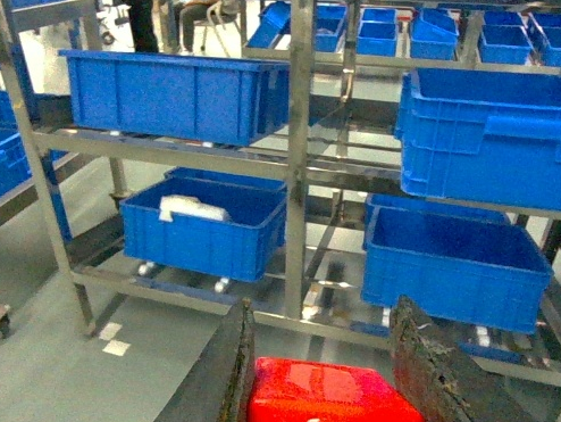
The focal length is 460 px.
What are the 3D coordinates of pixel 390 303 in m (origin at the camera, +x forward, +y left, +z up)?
(1.161, -0.277, -0.235)

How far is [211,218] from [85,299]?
19.01 inches

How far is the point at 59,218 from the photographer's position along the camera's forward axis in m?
1.193

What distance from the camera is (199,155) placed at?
957mm

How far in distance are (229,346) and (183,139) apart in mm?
984

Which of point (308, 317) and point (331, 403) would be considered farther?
point (308, 317)

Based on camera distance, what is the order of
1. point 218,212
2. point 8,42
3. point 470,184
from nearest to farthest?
point 470,184
point 8,42
point 218,212

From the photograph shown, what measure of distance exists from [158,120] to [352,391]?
3.285 feet

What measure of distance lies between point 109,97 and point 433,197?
2.401ft

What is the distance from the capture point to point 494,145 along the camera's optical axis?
696 mm

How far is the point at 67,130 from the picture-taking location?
1081 mm

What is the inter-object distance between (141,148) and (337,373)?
3.165 ft

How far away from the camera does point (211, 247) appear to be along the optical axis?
48.60 inches

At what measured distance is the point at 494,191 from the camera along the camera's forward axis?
0.729 m

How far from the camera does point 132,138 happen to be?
103.3cm

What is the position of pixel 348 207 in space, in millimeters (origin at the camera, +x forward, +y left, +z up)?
(1803, -264, 12)

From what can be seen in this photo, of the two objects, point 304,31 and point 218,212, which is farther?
point 218,212

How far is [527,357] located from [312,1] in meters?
0.901

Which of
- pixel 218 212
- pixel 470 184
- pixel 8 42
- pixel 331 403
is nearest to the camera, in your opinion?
pixel 331 403

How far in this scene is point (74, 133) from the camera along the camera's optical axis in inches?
41.46

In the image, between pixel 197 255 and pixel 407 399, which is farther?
pixel 197 255

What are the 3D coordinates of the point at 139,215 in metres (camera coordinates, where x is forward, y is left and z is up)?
(1.259, 0.391, -0.013)

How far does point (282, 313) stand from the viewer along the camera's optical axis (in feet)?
3.738
